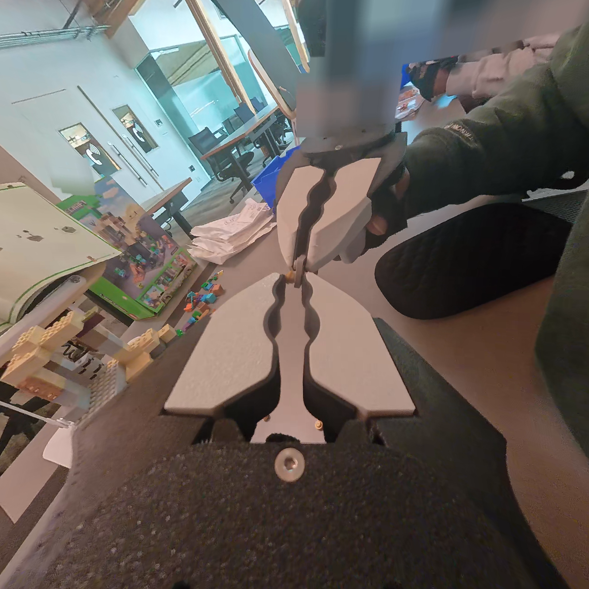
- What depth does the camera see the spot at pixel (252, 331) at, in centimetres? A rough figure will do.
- 9 centimetres.
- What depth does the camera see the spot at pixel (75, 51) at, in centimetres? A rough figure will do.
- 406 centimetres.
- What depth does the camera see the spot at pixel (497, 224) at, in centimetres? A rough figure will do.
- 28 centimetres.
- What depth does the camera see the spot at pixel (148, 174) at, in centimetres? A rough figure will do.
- 495 centimetres.
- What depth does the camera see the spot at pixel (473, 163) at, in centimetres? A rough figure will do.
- 25 centimetres.
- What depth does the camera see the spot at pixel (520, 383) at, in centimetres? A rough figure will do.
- 19 centimetres.
